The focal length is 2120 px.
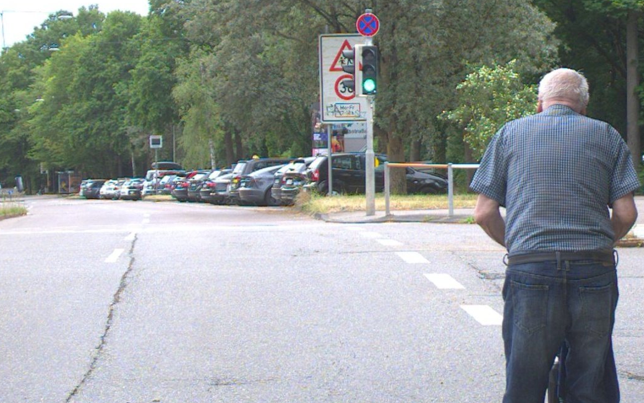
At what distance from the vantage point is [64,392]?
12.8 m

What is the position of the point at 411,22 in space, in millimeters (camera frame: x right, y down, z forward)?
(1935, -3823, 45577)

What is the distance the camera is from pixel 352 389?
42.3ft

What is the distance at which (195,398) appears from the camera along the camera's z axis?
1248 centimetres

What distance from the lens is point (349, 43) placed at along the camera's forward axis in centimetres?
4803

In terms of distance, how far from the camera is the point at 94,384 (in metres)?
13.2

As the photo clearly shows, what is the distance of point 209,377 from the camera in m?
13.4

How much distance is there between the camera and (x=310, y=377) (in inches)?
533

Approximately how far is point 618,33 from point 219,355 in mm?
48729

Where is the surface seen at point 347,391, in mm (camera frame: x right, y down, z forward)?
(154, 1149, 12925)

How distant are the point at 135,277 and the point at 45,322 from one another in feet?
14.4

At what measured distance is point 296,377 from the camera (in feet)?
44.5

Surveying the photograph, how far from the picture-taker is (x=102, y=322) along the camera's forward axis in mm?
16794

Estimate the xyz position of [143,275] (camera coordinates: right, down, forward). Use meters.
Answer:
(-1.77, 0.73, 21.19)

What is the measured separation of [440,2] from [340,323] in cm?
2900

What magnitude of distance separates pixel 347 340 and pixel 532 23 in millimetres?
31447
